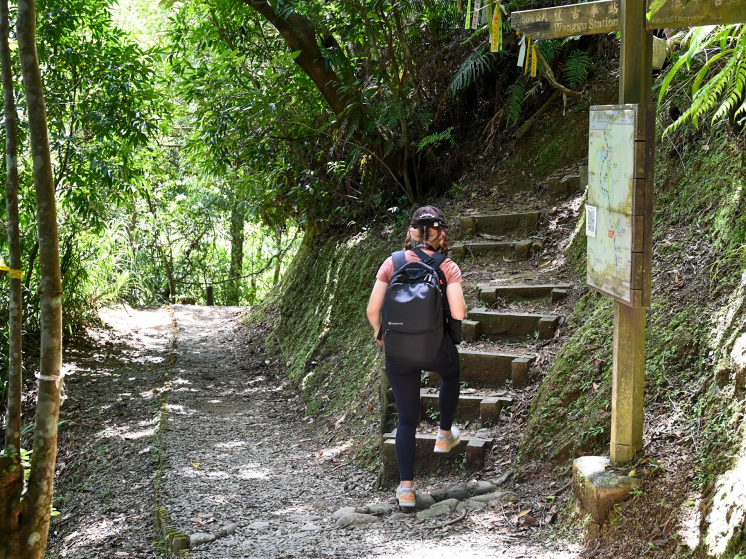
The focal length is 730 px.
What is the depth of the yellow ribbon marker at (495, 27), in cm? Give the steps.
Opposite edges: (495, 2), (496, 52)
Actual size across the view ≈ 32.8 cm
Size in the image = √((496 − 495)² + (52 − 2)²) = 50 px
Distance = focal length × actual size ÷ size in the image = 730 × 32.8 ÷ 50 = 478.9 cm
